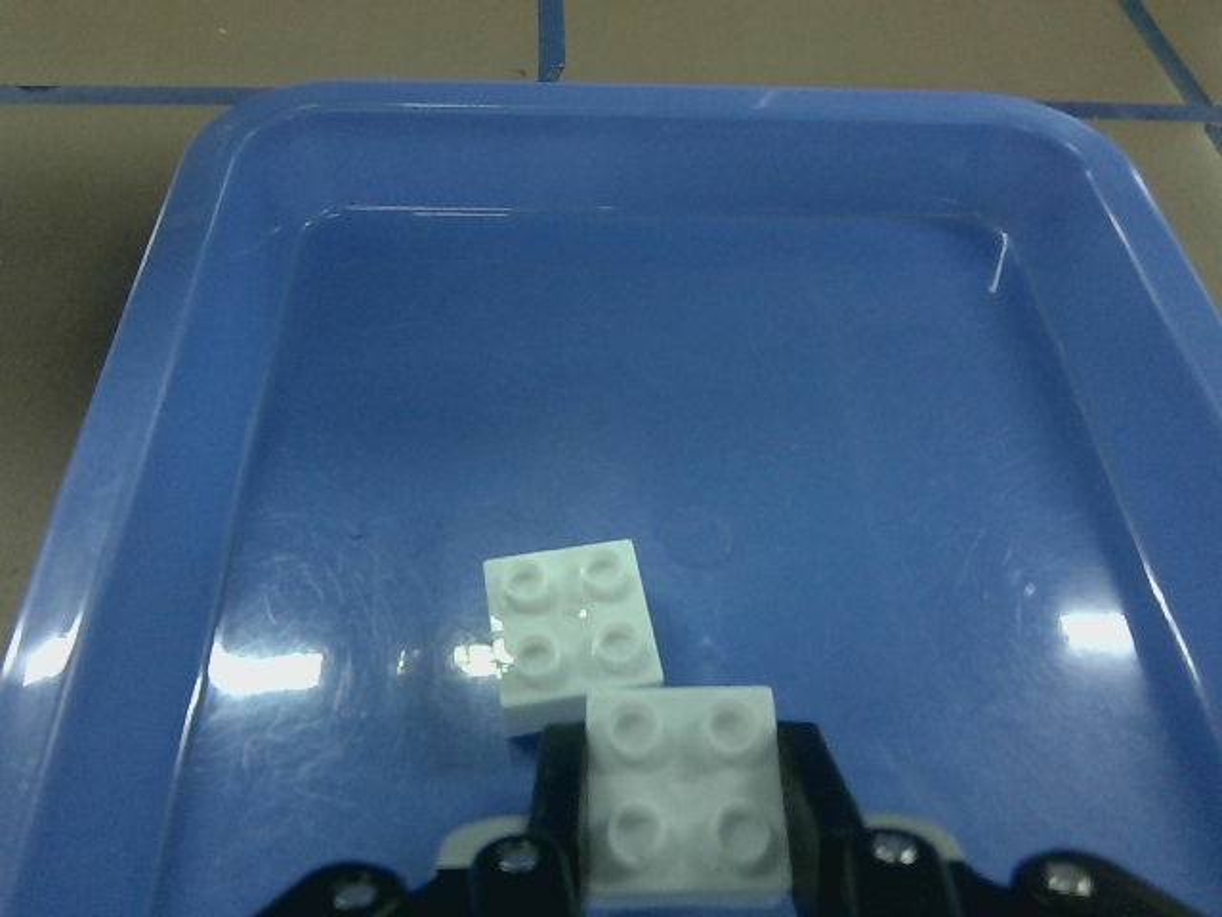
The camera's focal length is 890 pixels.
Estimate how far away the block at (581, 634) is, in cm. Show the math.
Physical size ≈ 3.1 cm
Edge pixels: (494, 648), (649, 624)
Size in pixels = √((649 − 494)² + (648 − 624)²) = 157 px
Depth = focal length × physical size / size in pixels = 890 × 3.1 / 157 = 17.6 cm
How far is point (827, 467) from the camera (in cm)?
22.7
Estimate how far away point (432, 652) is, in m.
0.20
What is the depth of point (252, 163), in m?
0.25
